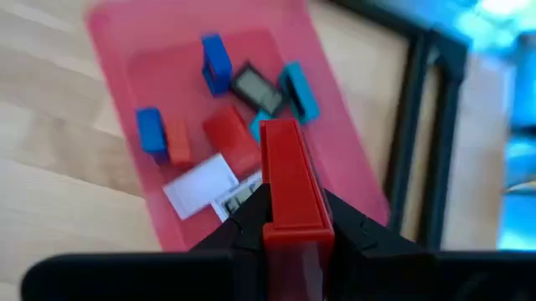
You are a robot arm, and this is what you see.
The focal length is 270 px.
> If the box drawn around the small red-orange block @ (178, 140) is expanded until it covers the teal block @ (298, 92) too, which vertical edge of the box stays where it was, the left or right one?
Left
> Which direction word would guide someone correctly about where the teal block @ (298, 92) is relative to the small red-orange block @ (178, 140), left or right?
Right
> In top-left-origin pixel coordinates, is the y of the teal block @ (298, 92) minus the y of the small red-orange block @ (178, 140) negative or positive?
Negative
> Ranked by vertical place in the image, with rank 1 nearest the top edge, which of the white block @ (201, 186) or the small red-orange block @ (178, 140) has the higher-numbered rank?
The white block
